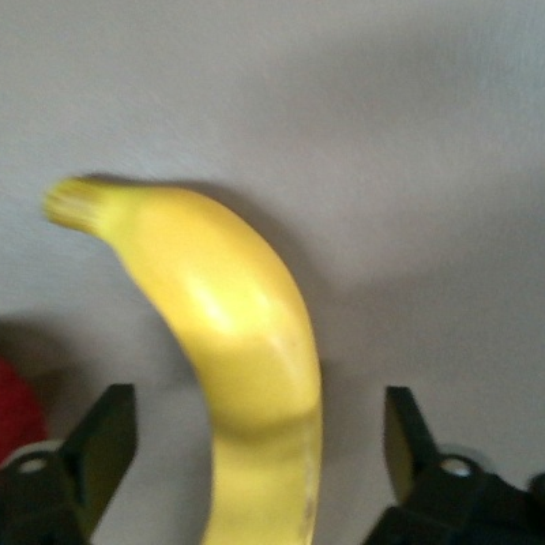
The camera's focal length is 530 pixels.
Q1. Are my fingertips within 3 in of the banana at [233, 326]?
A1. yep

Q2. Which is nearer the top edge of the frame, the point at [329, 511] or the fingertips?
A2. the fingertips

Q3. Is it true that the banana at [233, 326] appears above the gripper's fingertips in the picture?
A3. yep

